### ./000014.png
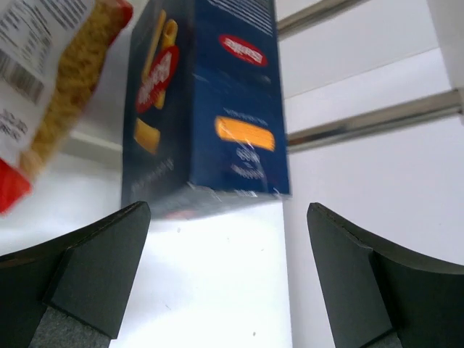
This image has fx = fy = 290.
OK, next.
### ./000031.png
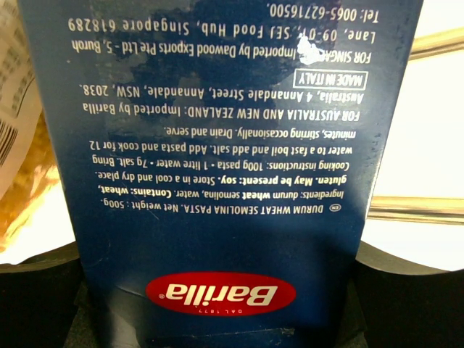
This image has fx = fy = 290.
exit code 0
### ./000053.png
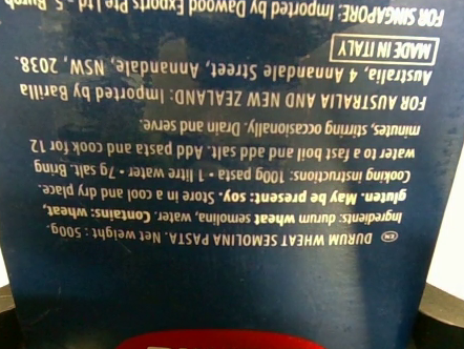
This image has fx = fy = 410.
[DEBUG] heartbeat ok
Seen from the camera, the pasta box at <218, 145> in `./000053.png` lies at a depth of 29 millimetres.
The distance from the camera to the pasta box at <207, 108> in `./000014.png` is 163 millimetres.
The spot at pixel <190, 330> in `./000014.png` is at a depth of 383 millimetres.
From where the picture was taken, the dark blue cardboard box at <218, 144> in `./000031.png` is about 29 millimetres away.
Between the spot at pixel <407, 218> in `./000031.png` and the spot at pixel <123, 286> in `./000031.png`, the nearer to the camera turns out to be the spot at pixel <123, 286> in `./000031.png`.
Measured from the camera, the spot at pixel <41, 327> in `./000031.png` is 29 millimetres away.
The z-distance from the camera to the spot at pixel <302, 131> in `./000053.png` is 29 millimetres.
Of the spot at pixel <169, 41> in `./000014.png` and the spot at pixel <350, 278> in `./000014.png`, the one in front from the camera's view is the spot at pixel <350, 278> in `./000014.png`.
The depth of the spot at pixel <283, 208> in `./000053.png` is 30 millimetres.
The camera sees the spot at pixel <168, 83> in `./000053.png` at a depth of 28 millimetres.
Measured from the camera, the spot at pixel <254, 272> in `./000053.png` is 32 millimetres away.
